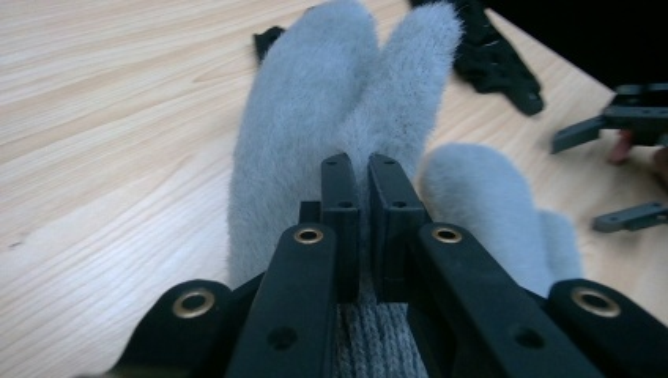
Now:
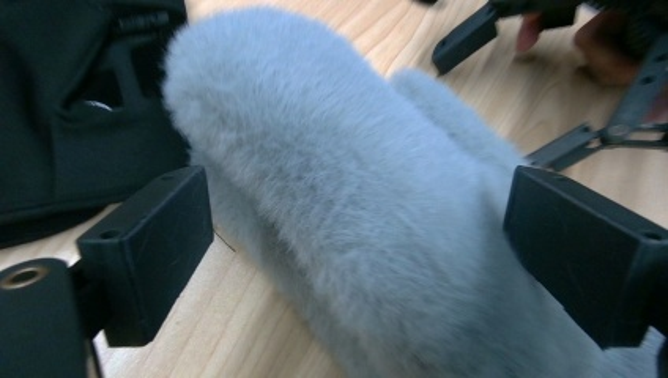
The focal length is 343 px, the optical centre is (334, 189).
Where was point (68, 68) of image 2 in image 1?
hidden
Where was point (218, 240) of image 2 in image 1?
hidden
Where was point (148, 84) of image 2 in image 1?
hidden
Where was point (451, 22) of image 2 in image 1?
[544, 131]
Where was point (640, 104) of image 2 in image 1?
out of view
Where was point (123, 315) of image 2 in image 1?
on the gripper
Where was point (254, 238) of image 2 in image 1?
hidden
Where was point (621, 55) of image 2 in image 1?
out of view
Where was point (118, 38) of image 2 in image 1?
hidden
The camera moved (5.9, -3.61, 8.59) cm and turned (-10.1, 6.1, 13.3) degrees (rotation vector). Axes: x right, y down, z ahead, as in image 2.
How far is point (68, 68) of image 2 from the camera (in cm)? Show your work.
Match in image 1: hidden, so can't triangulate
Depth: about 15.3 cm
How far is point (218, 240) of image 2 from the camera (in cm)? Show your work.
Match in image 1: hidden, so can't triangulate
Depth: about 14.7 cm
